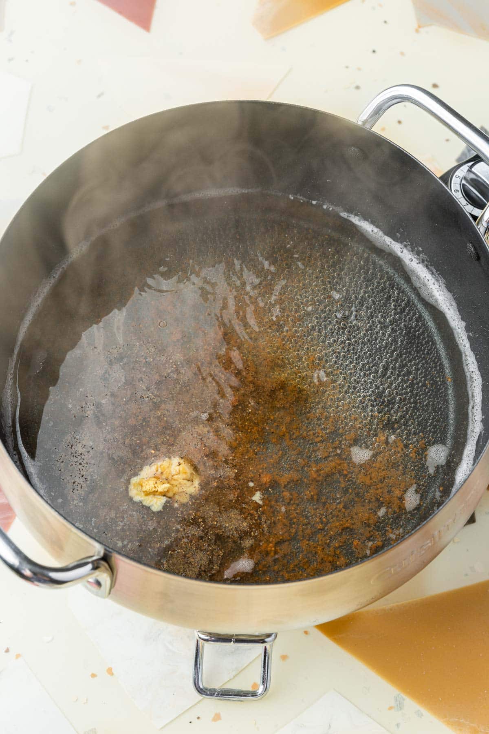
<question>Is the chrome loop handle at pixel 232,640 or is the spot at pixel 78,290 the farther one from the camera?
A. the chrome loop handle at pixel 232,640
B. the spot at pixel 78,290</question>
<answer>B.</answer>
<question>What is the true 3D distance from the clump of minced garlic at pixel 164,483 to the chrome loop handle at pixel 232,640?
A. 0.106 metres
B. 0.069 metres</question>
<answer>A.</answer>
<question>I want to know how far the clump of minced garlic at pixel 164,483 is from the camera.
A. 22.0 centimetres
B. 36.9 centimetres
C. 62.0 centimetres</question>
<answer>C.</answer>
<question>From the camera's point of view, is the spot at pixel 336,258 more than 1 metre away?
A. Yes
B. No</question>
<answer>B.</answer>
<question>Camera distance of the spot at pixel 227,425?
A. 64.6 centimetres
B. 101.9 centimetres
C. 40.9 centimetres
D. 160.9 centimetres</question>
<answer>A.</answer>
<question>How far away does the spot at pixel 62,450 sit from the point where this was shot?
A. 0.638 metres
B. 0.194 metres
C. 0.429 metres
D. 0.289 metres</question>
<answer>A.</answer>
